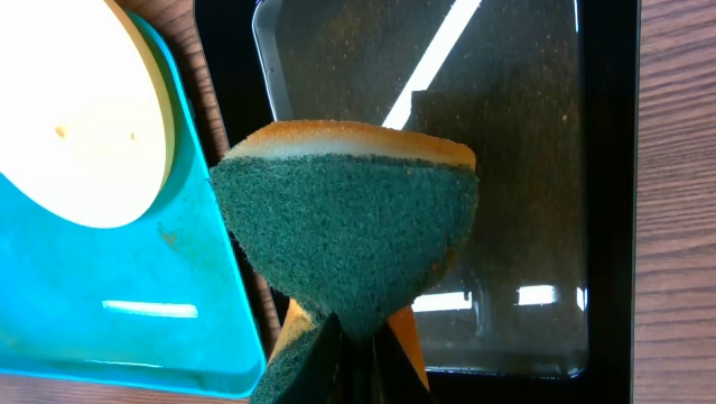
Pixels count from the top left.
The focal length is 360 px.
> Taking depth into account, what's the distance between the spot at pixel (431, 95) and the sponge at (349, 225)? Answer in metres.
0.137 m
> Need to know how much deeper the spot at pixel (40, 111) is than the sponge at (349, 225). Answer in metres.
0.190 m
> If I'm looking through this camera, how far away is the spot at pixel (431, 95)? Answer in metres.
0.197 m
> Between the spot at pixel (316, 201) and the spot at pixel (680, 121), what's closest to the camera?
the spot at pixel (316, 201)
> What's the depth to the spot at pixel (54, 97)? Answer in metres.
0.264 m
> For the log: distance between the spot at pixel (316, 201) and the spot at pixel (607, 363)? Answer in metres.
0.208 m
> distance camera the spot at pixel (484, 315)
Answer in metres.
0.229 m
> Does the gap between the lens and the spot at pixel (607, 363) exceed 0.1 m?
yes
